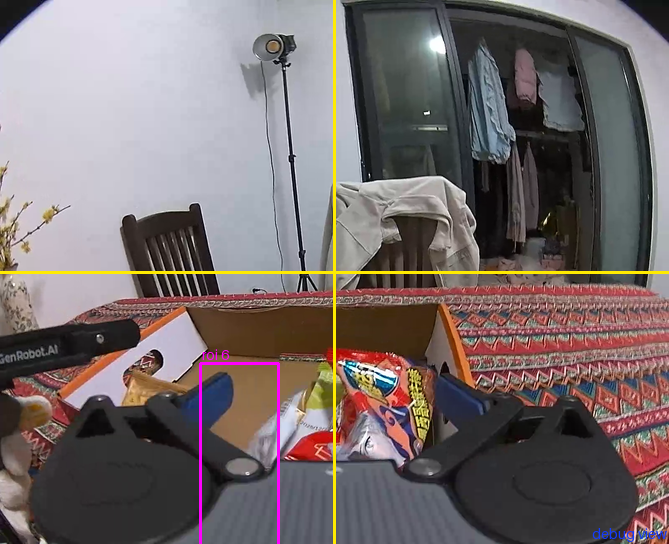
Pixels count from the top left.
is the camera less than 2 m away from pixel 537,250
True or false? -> false
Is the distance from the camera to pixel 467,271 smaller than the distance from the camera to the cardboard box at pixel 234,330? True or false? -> false
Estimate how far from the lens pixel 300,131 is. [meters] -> Close to 1.61 m.
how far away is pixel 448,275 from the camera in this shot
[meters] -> Somewhere near 1.06 m.
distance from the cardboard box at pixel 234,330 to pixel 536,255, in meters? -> 3.60 m
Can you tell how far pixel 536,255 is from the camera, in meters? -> Roughly 2.99 m.
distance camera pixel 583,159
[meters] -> Roughly 2.38 m.
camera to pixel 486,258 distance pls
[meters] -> Somewhere near 3.05 m.
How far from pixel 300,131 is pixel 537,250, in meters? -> Straight line: 2.90 m.
